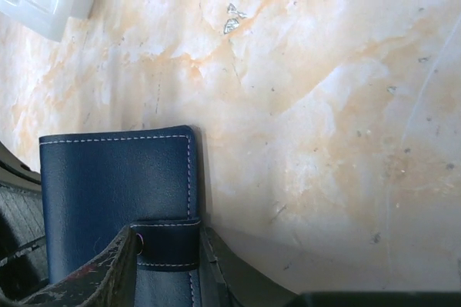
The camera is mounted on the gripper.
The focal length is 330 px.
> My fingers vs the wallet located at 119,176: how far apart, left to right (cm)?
About 2.4 centimeters to the left, I think.
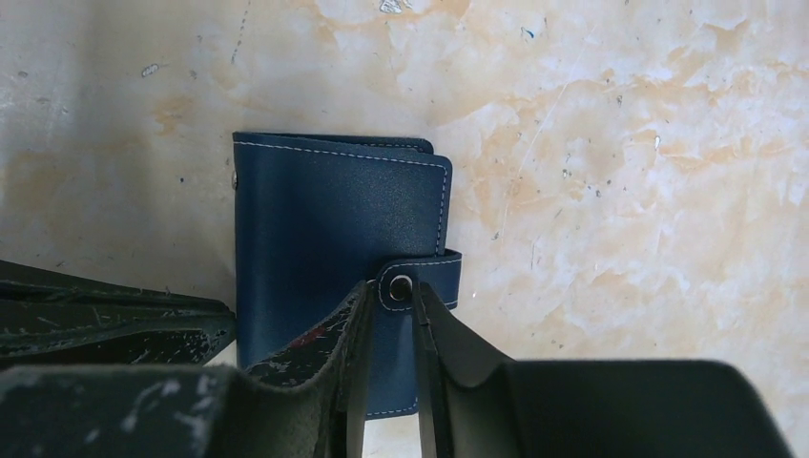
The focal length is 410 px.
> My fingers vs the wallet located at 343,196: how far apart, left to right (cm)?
About 1.7 centimeters to the left, I think.
